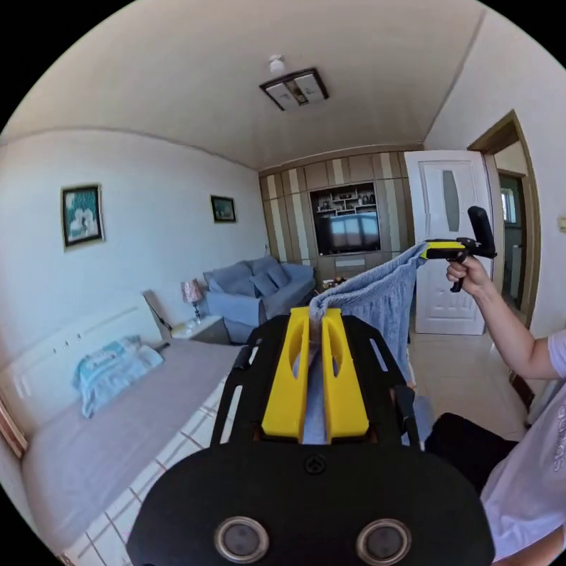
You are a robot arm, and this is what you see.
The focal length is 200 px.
- is the spot at 383,144 closer than 5 metres to the camera
Return a boolean.
- True
- Farther one, the spot at 213,263 or the spot at 166,218?
- In this photo, of the spot at 213,263 and the spot at 166,218, the more distant one is the spot at 213,263.
- camera to the spot at 453,343 distance pls
No need to be exact.
- The distance between the lens and the spot at 453,343 is 1.8 metres.
- Depth reading at the spot at 270,155? No need to be exact.
- The depth of the spot at 270,155 is 3.7 metres.
- How far back from the lens is the spot at 285,150? No need to be exact.
- Judging by eye, the spot at 285,150 is 3.6 metres from the camera.
- How far from the camera would you say the spot at 171,174 is? No need to be exact.
- The camera sees the spot at 171,174 at a depth of 2.5 metres.
